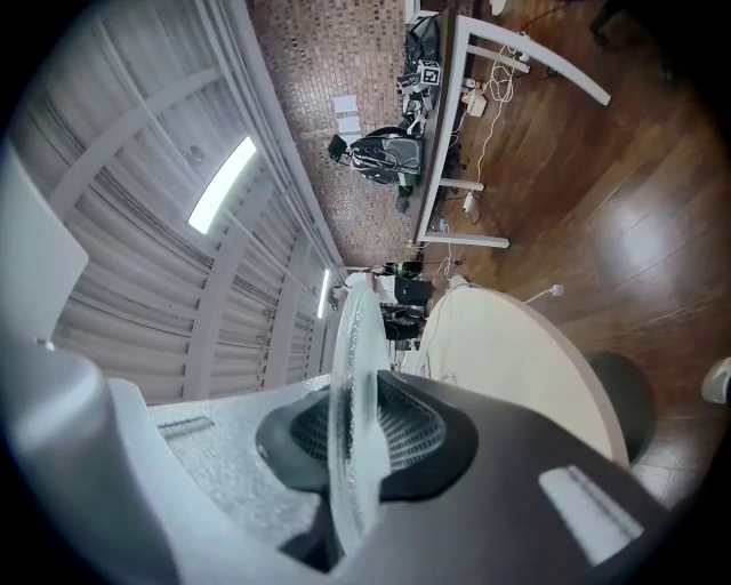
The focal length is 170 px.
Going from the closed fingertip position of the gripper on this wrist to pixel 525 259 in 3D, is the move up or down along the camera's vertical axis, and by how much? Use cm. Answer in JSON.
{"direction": "up", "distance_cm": 20.8}

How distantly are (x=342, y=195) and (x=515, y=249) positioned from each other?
2622mm

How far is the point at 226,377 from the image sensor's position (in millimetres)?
1566

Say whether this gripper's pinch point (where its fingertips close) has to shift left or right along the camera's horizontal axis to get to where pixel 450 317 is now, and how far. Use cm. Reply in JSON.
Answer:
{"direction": "right", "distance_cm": 19.4}

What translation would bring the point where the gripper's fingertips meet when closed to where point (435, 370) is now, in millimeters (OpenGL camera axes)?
(192, -185, -338)

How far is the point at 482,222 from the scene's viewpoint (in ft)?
4.03

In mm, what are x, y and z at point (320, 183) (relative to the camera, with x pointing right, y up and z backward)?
(-807, 1668, -2444)

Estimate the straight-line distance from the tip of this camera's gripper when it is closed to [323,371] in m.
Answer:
4.46

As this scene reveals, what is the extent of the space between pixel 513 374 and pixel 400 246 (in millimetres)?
3774

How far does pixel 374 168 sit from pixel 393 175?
0.309 ft

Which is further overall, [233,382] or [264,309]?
[264,309]

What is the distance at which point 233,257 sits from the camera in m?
1.47

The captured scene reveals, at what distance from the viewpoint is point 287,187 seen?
84.08 inches

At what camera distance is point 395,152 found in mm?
621

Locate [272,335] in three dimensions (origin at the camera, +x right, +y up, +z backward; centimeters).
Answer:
(-158.7, -77.2, -249.5)

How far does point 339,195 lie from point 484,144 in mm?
2234

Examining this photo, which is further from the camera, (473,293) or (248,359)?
(248,359)

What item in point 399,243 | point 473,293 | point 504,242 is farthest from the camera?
point 399,243

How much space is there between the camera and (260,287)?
2.27m

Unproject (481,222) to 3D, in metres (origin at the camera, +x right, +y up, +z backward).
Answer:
(0.927, 0.548, -1.244)

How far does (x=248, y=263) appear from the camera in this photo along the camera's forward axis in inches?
78.47

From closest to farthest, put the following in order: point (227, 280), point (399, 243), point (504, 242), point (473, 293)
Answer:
point (473, 293)
point (504, 242)
point (227, 280)
point (399, 243)

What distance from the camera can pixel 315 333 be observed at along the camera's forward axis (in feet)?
13.30

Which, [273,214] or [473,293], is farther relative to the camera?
[273,214]

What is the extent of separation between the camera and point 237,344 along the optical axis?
5.900 ft

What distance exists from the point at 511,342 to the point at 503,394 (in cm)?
6.8

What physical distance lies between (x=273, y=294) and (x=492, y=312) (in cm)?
293.8
